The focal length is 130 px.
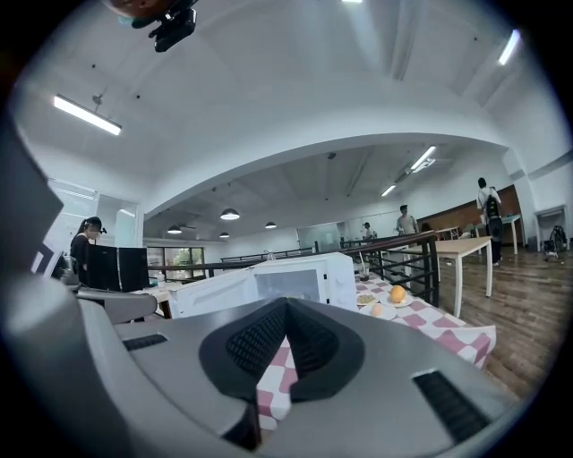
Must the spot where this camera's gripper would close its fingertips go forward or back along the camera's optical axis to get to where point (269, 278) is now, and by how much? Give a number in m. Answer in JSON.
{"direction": "forward", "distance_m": 0.573}

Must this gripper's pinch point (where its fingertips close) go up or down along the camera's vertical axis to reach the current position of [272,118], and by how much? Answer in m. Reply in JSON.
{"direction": "up", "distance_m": 1.494}

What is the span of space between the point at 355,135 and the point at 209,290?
181.7 centimetres

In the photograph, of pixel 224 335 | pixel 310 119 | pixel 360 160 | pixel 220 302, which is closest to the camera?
pixel 224 335

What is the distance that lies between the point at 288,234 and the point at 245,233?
1583mm

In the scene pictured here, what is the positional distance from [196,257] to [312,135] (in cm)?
567.5

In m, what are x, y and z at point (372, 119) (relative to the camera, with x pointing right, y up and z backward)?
(1.045, 1.309, -1.199)

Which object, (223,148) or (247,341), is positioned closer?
(247,341)

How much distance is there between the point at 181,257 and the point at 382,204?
7.845 m

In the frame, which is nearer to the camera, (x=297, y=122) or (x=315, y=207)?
(x=297, y=122)

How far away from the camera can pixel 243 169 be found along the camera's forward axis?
5.429ft

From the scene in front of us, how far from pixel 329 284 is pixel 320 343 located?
1.638ft

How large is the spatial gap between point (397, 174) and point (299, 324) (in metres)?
5.136

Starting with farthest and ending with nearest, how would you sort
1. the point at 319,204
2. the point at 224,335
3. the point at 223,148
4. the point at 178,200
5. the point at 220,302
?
the point at 319,204 > the point at 178,200 > the point at 223,148 > the point at 220,302 > the point at 224,335

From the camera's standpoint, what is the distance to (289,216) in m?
4.580

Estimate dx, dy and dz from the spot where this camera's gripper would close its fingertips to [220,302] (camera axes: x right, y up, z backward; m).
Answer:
(-0.204, -0.190, -0.272)

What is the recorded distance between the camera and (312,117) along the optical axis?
1.382m

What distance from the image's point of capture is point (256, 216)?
481.8 cm

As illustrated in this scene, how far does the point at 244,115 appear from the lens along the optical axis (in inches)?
61.37

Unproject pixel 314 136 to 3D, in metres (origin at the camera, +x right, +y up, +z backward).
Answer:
(0.328, 1.051, -1.363)

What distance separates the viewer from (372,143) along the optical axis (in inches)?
51.75

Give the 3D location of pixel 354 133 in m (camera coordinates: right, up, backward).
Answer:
(0.776, 1.062, -1.246)

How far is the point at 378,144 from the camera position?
51.83 inches

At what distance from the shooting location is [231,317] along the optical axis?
0.066 m

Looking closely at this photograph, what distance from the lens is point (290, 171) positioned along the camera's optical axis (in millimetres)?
3202

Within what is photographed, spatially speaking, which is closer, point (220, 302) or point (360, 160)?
point (220, 302)

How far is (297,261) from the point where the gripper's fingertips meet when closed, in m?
0.459
